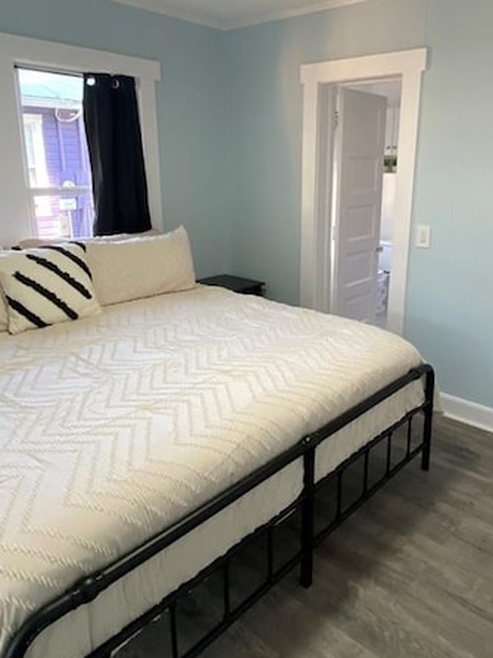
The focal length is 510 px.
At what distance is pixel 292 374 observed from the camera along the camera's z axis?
1.92 meters

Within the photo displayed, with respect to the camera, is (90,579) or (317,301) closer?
(90,579)

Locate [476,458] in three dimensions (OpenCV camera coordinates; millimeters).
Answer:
(1225, 670, 2621)

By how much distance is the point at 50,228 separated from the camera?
10.8 ft

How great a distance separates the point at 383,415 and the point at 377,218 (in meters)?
2.40

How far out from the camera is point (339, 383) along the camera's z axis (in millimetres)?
1918

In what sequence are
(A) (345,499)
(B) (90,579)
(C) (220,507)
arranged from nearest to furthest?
(B) (90,579), (C) (220,507), (A) (345,499)

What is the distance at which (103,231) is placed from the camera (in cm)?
339

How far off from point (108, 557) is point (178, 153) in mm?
2978

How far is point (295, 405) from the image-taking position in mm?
1759

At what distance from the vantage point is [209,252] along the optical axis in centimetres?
407

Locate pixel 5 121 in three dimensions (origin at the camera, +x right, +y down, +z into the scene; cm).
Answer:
(-130, -116, 285)

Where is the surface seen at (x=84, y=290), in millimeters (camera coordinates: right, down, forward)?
(-809, -218, 2716)

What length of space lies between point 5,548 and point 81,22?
294cm

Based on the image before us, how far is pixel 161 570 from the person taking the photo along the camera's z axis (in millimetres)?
1402

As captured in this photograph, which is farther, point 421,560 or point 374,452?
point 374,452

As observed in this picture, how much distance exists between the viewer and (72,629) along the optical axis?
1.24m

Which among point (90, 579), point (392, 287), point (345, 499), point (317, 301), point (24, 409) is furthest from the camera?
point (317, 301)

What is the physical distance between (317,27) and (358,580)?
122 inches

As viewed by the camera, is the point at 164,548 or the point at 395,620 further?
the point at 395,620

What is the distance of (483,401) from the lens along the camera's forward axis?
2.88m

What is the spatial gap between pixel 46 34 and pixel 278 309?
6.74 ft

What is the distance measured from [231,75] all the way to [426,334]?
2410 mm
